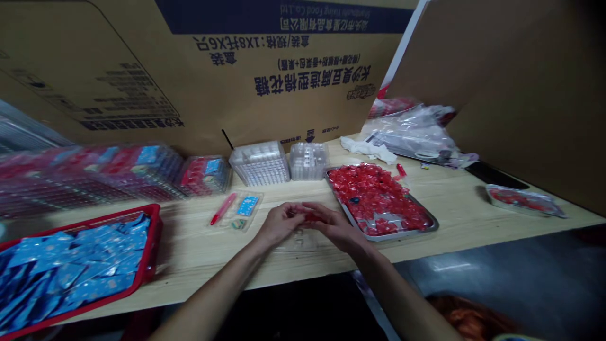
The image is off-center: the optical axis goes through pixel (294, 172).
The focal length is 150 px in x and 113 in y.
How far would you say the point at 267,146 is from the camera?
0.45 meters

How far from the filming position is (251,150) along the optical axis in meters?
0.44

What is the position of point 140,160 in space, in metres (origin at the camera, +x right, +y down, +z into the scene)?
(-0.377, -0.038, 0.369)

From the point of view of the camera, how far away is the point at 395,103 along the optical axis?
889mm

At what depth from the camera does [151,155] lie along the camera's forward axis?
1.250 ft

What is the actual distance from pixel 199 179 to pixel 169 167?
0.09 meters

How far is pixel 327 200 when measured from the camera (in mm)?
437

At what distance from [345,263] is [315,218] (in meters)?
0.13

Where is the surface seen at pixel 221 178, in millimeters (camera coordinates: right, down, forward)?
(-221, 25, 455)

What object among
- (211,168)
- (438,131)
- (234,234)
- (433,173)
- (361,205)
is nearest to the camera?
(234,234)

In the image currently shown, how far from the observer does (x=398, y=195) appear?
436 mm

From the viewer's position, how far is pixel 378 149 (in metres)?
0.59

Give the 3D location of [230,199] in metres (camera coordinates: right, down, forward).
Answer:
(-0.190, 0.108, 0.449)

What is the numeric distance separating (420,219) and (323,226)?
10.74 inches

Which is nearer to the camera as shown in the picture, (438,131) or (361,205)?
(361,205)

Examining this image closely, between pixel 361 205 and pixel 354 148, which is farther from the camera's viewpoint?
pixel 354 148

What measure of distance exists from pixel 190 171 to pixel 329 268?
47.6 cm

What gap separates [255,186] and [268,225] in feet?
0.78

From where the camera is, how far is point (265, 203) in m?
0.43

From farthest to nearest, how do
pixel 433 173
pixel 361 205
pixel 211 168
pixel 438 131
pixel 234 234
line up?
pixel 438 131
pixel 433 173
pixel 211 168
pixel 361 205
pixel 234 234

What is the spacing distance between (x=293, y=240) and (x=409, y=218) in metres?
0.30

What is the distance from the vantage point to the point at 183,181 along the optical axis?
410mm

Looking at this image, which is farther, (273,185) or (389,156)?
(389,156)
